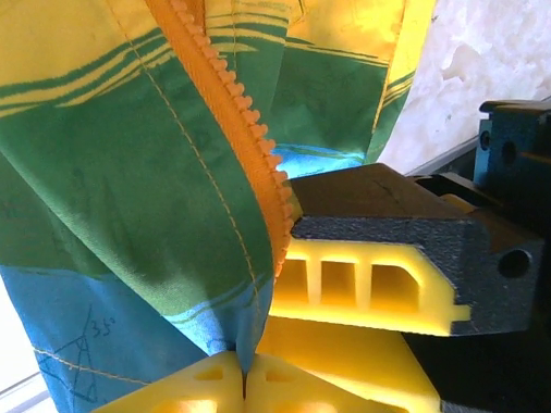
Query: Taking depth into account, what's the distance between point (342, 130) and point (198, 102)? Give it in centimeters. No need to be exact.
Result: It comes to 17 cm.
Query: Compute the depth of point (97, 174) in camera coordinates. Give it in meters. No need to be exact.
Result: Approximately 0.08 m.
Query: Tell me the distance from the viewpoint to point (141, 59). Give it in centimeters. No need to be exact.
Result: Around 7 cm.
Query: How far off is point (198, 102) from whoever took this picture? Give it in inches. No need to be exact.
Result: Somewhere near 3 in.
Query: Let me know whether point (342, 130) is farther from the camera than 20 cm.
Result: Yep.
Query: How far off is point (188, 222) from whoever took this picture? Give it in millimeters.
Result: Around 82 mm.
